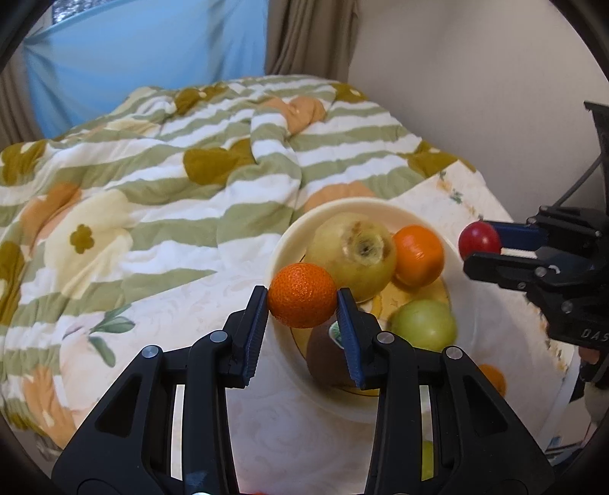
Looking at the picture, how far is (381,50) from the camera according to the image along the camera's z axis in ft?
2.689

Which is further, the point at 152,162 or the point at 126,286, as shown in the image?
the point at 152,162

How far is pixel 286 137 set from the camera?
608mm

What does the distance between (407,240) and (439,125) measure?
0.876 meters

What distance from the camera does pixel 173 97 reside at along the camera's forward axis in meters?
0.702

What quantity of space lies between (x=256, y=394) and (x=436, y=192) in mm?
349

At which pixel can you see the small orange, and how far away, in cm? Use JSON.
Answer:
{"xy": [302, 295], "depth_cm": 10.4}

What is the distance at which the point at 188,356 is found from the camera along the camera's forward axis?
2.76 inches

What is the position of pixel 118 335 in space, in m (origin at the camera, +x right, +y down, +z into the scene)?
(-0.168, 0.093, 0.147)

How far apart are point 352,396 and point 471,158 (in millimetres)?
927

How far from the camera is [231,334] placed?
0.265ft

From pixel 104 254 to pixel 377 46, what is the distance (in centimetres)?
131.9

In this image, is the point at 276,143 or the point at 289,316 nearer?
the point at 289,316

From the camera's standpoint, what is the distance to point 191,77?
36.54 inches

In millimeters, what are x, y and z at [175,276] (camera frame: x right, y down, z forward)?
(-216, 74, 350)

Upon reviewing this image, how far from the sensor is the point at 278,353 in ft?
0.450

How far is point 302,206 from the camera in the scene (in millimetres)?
481

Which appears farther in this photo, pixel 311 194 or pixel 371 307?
pixel 311 194
